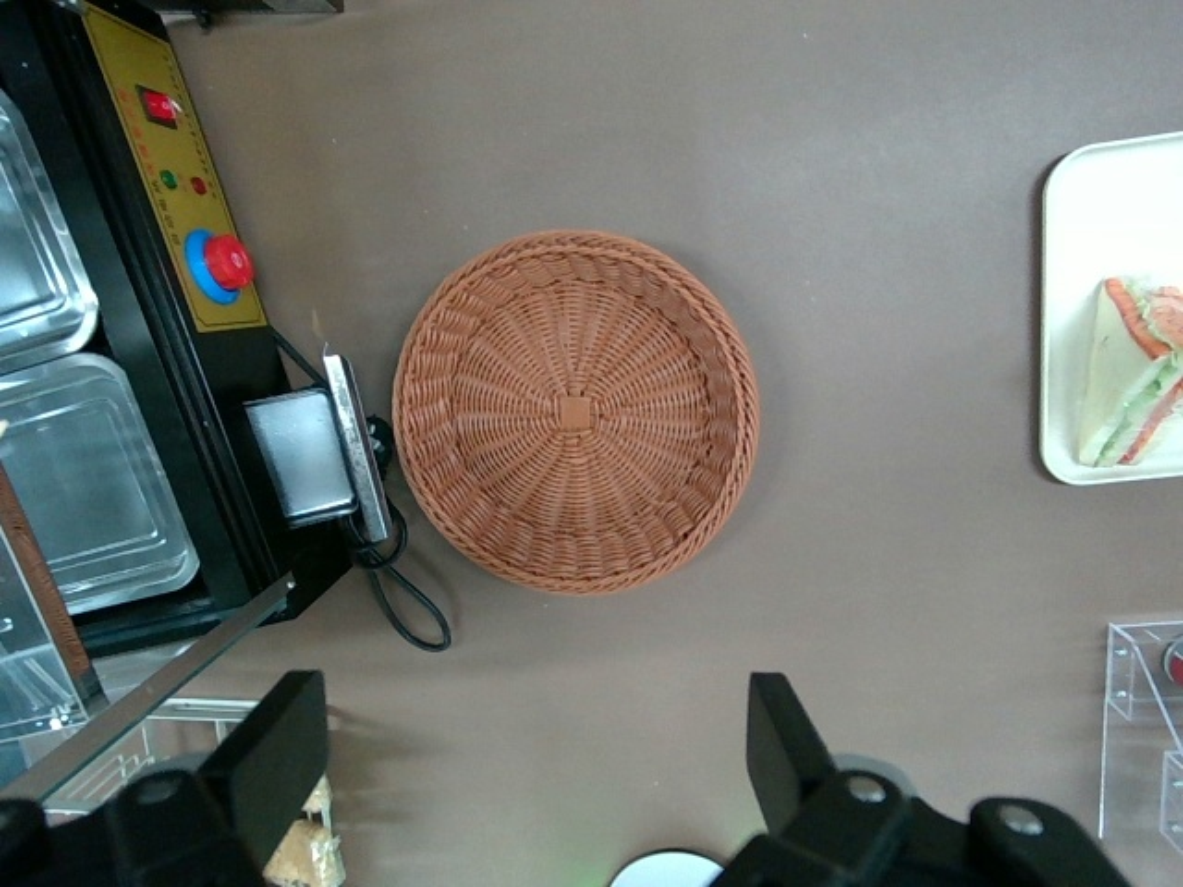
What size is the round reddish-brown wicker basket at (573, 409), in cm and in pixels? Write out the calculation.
Actual size: about 28.6 cm
Edges: (394, 412), (756, 412)
Apparent size = 756 - 394 = 362 px
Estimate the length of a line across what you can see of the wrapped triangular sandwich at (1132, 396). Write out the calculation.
Actual size: about 14.3 cm
Edges: (1123, 464), (1148, 281)
Apparent size = sqrt((1148 - 1123)^2 + (464 - 281)^2) = 185 px
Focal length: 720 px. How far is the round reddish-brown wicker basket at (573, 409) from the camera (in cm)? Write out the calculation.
Distance from the camera = focal length * actual size / apparent size = 720 * 28.6 / 362 = 56.9 cm
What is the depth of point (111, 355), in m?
0.529
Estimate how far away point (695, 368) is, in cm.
58.5
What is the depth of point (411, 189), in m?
0.588
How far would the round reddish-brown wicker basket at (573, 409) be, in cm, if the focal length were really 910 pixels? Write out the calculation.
Distance from the camera = focal length * actual size / apparent size = 910 * 28.6 / 362 = 71.9 cm
